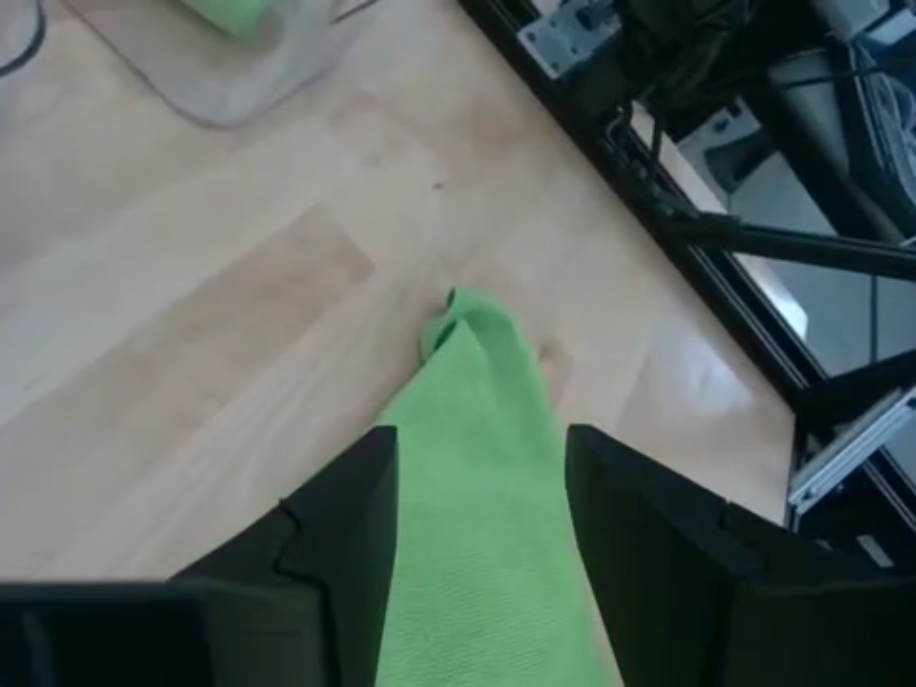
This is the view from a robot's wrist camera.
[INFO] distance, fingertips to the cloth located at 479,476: 23.1 centimeters
